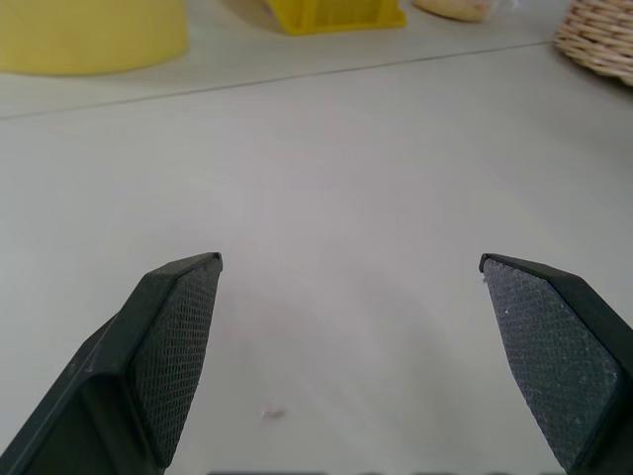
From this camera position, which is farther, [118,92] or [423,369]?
[118,92]

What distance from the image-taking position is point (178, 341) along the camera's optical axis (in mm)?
75

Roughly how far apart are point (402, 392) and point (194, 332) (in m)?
0.075

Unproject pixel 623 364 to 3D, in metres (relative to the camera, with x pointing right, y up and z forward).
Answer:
(0.046, -0.019, 0.057)

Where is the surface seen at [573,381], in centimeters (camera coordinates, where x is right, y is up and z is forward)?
(4.4, -2.5, 6.7)

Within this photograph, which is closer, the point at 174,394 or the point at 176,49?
the point at 174,394

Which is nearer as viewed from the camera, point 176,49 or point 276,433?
point 276,433

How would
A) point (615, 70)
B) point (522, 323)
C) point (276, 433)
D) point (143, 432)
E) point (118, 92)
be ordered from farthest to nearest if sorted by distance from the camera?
point (615, 70), point (118, 92), point (276, 433), point (522, 323), point (143, 432)

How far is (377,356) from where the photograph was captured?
0.135 m

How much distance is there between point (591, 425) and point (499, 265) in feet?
0.135

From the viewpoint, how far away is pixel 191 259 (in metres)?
0.094

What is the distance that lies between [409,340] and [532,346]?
6.1cm

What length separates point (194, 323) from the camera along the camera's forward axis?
0.276 ft

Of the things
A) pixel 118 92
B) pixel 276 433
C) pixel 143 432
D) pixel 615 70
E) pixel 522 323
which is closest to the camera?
pixel 143 432

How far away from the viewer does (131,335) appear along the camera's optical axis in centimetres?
6.2

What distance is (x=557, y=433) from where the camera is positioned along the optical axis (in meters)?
0.071

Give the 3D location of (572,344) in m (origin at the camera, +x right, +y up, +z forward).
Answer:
(0.044, -0.018, 0.067)

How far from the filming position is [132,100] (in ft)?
0.764

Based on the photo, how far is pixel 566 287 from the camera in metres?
0.073

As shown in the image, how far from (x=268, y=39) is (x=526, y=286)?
303 millimetres

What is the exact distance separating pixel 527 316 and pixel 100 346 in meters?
0.082

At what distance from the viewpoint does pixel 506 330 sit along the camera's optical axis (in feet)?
0.302
